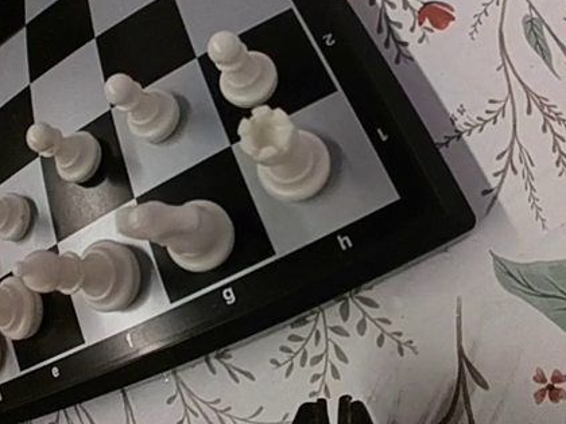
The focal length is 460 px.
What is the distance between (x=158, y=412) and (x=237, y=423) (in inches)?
1.03

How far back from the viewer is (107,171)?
0.13 metres

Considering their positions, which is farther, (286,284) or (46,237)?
(46,237)

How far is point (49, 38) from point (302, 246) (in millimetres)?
126

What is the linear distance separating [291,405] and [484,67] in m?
0.11

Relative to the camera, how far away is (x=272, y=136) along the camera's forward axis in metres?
0.10

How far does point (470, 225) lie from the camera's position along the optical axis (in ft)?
0.35

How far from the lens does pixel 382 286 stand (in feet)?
0.39

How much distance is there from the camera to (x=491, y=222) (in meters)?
0.11

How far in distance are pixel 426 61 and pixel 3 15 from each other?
176mm

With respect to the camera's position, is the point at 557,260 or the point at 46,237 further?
the point at 46,237

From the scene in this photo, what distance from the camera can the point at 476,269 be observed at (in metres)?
0.11

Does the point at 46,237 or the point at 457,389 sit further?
the point at 46,237

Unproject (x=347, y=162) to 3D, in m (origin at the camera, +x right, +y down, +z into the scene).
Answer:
(0.016, -0.012, 0.112)

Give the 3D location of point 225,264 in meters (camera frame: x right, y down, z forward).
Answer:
(-0.014, 0.013, 0.114)

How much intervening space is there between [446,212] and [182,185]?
0.224 ft

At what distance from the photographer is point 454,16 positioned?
0.417ft

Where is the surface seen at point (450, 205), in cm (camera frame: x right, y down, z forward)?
(4.0, -0.1, 10.5)

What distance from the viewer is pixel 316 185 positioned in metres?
0.11

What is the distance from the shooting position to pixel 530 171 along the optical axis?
0.371ft

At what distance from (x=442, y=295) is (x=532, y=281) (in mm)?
25
